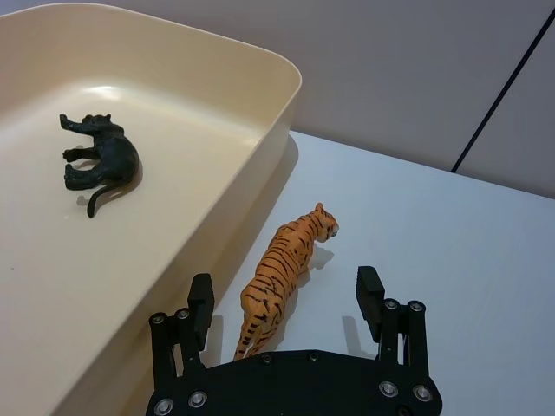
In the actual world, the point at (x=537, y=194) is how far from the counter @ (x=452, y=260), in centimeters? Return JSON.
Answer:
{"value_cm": 14.4}
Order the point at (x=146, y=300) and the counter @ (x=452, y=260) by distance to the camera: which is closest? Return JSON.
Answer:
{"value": "point at (x=146, y=300)"}
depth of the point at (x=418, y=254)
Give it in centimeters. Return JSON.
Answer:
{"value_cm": 27.0}
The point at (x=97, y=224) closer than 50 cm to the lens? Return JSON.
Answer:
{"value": true}
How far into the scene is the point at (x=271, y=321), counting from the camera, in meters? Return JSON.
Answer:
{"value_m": 0.166}
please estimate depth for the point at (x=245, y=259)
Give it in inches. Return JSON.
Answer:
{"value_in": 9.8}
